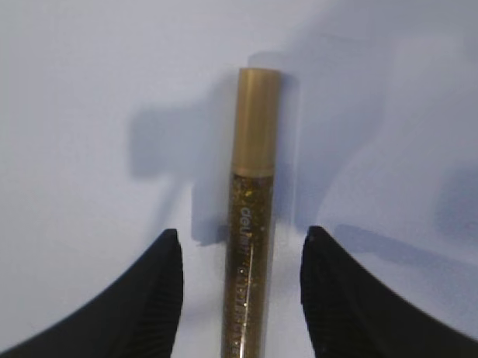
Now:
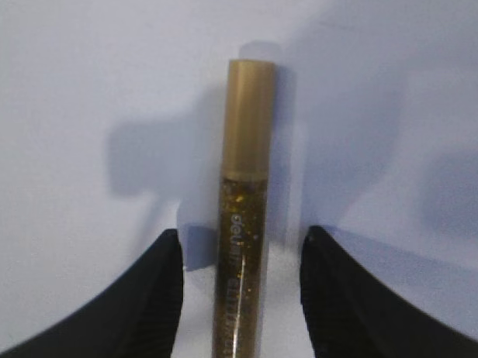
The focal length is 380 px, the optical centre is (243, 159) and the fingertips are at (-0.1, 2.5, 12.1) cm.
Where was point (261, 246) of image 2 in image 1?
[267, 237]
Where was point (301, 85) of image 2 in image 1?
[303, 91]
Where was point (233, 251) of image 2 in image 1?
[243, 241]
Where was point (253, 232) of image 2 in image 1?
[260, 224]
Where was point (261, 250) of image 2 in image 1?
[268, 241]
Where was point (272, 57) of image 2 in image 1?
[277, 65]
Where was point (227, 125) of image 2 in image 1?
[237, 126]
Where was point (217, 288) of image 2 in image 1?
[227, 276]
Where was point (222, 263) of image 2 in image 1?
[232, 252]
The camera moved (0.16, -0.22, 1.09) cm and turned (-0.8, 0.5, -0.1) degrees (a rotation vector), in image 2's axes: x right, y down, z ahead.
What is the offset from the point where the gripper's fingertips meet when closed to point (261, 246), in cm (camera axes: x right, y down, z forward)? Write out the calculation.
Same point in image 1: (267, 237)
Lens distortion: small
Corrected for the turn = (267, 237) rotated by (0.8, -0.5, 0.1) degrees = (263, 231)
Shift in y = 231 - 246 = -15 px
Pixels from centre = 231 - 159 = 72 px
Depth = (focal length * move down - pixels from centre * move ahead) / shift = (380 * (-0.22) - 72 * 1.09) / (-15) = (-83.6 - 78.48) / (-15) = -162.08 / (-15) = 10.8 cm
Right of the camera = (x - centre x) * depth / focal length = (261 - 243) * 10.8 / 380 = 0.5 cm
Down from the camera = (y - centre y) * depth / focal length = (246 - 159) * 10.8 / 380 = 2.5 cm
From the fingertips = (right, down, depth) - fingertips = (0.5, 2.5, 10.8) - (-0.1, 2.5, 12.1) = (0.6, 0.0, -1.3) cm
Between the fingers? yes
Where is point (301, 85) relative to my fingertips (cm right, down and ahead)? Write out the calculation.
Same point in image 1: (303, 91)
Lens distortion: small
Corrected for the turn = (303, 91) rotated by (0.8, -0.5, 0.1) degrees = (300, 86)
Shift in x = 300 - 301 = -1 px, too small to triangulate
Estimated depth ~ 11.0 cm
Right of the camera = (x - centre x) * depth / focal length = (301 - 243) * 11.0 / 380 = 1.7 cm
Down from the camera = (y - centre y) * depth / focal length = (85 - 159) * 11.0 / 380 = -2.1 cm
From the fingertips = (right, down, depth) - fingertips = (1.7, -2.1, 11.0) - (-0.1, 2.5, 12.1) = (1.8, -4.6, -1.1) cm
Between the fingers? no
